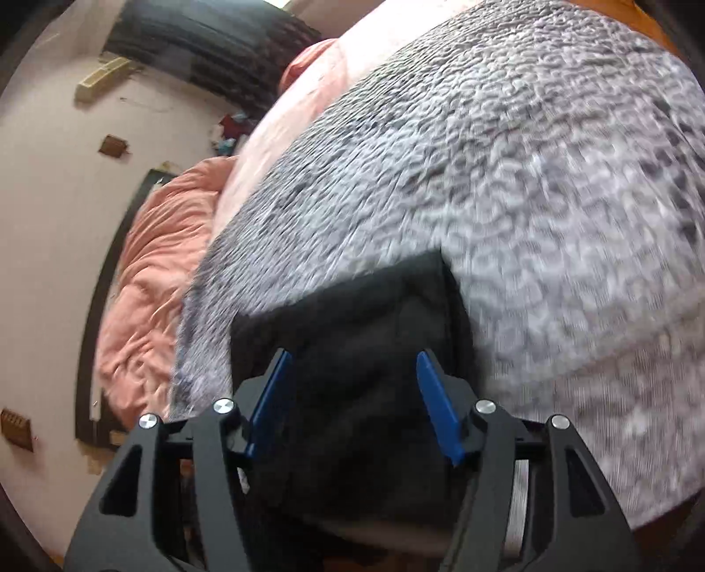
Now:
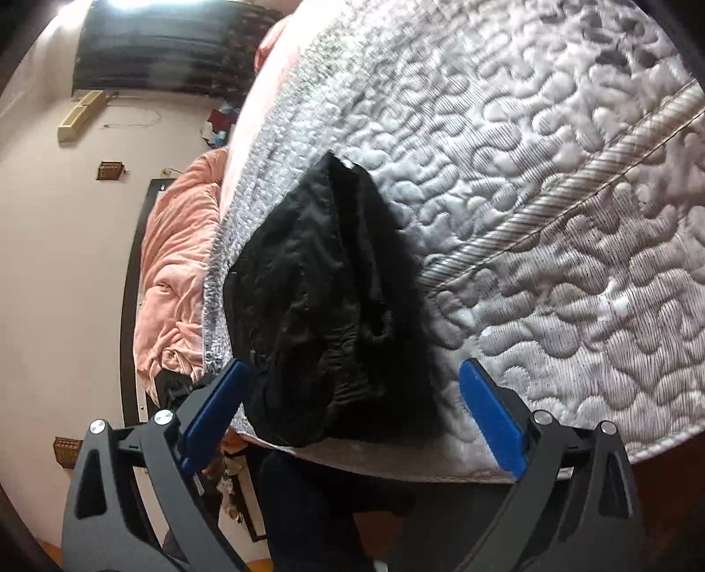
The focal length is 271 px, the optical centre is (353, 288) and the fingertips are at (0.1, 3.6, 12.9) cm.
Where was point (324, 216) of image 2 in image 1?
[435, 323]
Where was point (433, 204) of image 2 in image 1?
[515, 326]
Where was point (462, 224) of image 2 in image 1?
[539, 349]
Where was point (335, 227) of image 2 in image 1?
[446, 336]
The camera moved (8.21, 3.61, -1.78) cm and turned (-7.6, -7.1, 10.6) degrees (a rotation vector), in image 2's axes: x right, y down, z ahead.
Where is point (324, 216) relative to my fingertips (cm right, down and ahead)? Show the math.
Same point in image 1: (435, 323)
Lens distortion: small
With the camera's turn undone = (435, 323) rotated by (7.6, 7.1, -10.6) degrees = (475, 268)
Parallax in x = 475 - 324 = 151 px
Pixels from centre = 475 - 353 = 122 px
Depth = (focal length * move right - pixels from centre * move ahead) / parallax = (271 * 8.21 - 122 * (-1.78)) / 151 = (2224.91 - (-217.16)) / 151 = 2442.07 / 151 = 16.2 cm
Right of the camera = (x - centre x) * depth / focal length = (324 - 353) * 16.2 / 271 = -1.7 cm
Down from the camera = (y - centre y) * depth / focal length = (216 - 288) * 16.2 / 271 = -4.3 cm
From the fingertips = (right, down, depth) - fingertips = (-1.7, -4.3, 16.2) - (0.1, 3.6, 12.9) = (-1.8, -7.9, 3.3) cm
Between the fingers? no
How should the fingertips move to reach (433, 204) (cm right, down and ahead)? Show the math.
Same point in image 1: (515, 326)
Lens distortion: too large to triangulate
Estimated depth: about 17.2 cm
Right of the camera: about 5.5 cm
Down from the camera: about -5.7 cm
From the fingertips = (right, down, depth) - fingertips = (5.5, -5.7, 17.2) - (0.1, 3.6, 12.9) = (5.4, -9.3, 4.3) cm
Between the fingers? no
